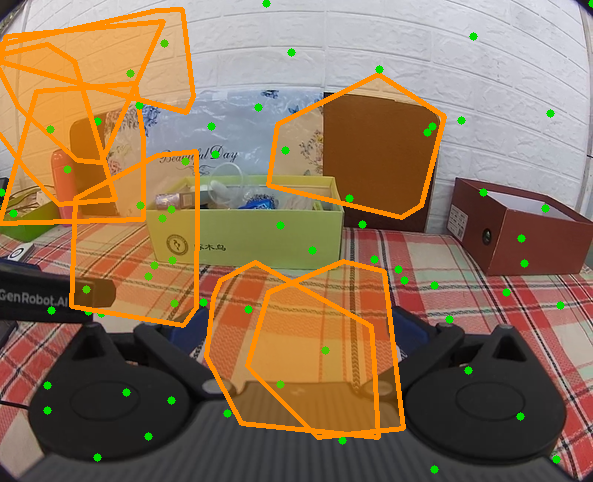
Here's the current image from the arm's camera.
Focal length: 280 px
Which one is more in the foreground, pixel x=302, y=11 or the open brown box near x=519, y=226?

Comparing pixel x=302, y=11 with the open brown box near x=519, y=226, the nearer to the camera is the open brown box near x=519, y=226.

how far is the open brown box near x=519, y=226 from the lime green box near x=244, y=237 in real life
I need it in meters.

The distance of the lime green box near x=244, y=237 from the open brown box near x=519, y=226 is about 0.393 meters.

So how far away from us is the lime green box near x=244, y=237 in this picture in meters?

The lime green box near x=244, y=237 is at a depth of 0.356 meters.

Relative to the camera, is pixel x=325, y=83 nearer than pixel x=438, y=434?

No

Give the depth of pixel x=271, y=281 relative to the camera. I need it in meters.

The depth of pixel x=271, y=281 is 0.352 meters.

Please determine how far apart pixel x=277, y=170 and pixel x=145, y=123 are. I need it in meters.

Straight-line distance, pixel x=277, y=170 to pixel x=145, y=123: 0.298 meters.

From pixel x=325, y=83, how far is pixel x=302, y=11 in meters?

Pixel x=325, y=83 and pixel x=302, y=11 are 0.152 meters apart.

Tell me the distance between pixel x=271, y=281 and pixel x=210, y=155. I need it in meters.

The distance from pixel x=271, y=281 to pixel x=210, y=155 is 0.283 meters.

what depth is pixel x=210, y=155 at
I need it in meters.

Pixel x=210, y=155 is at a depth of 0.483 meters.

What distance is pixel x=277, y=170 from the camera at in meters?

The depth of pixel x=277, y=170 is 0.482 meters.

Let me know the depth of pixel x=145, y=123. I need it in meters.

The distance between the lens and pixel x=145, y=123 is 0.461 meters.

